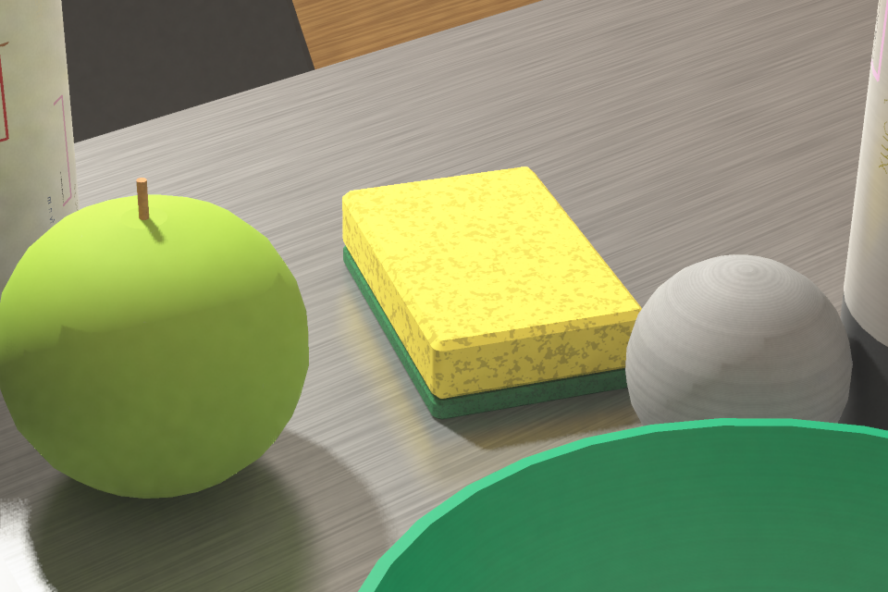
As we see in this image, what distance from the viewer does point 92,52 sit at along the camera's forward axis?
4.918 ft

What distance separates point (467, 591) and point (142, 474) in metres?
0.098

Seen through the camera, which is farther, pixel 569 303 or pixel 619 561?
pixel 569 303

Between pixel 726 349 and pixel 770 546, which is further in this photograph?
pixel 726 349

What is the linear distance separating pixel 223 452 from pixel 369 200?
0.446 feet

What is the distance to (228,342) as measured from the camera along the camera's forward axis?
1.607 feet

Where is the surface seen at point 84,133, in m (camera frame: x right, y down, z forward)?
(-0.238, -0.107, 1.384)

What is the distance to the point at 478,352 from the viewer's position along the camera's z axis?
1.805ft

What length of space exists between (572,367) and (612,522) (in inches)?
4.16

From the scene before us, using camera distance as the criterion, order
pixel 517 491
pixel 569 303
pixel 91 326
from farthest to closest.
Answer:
pixel 569 303 → pixel 91 326 → pixel 517 491

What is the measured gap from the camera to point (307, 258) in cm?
63.4

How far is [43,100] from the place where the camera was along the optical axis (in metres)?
0.572

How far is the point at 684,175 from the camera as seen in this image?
0.684m

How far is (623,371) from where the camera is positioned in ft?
1.868

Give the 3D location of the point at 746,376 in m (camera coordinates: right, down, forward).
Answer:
(0.073, 0.019, 0.501)

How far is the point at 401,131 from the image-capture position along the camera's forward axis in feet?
2.332
